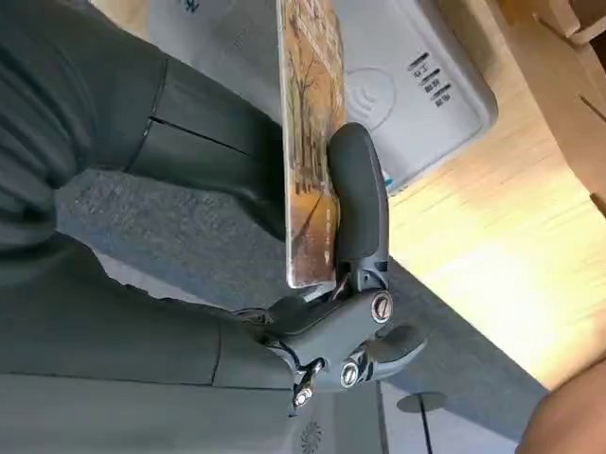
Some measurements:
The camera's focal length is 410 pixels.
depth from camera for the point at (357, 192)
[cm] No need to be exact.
12
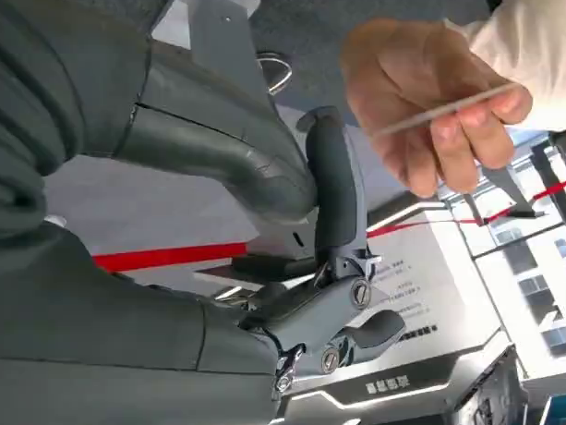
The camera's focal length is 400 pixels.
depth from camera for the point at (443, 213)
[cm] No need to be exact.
497
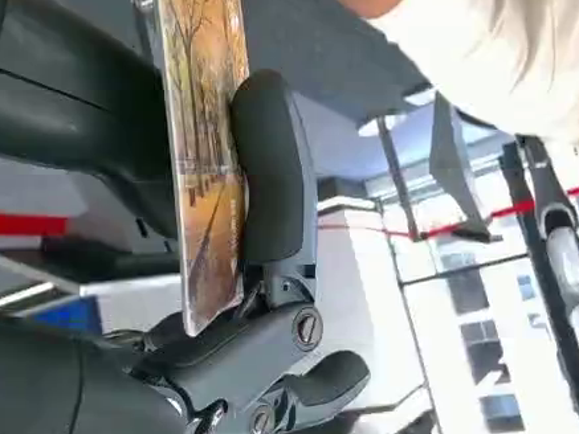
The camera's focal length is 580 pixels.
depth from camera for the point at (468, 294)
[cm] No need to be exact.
500
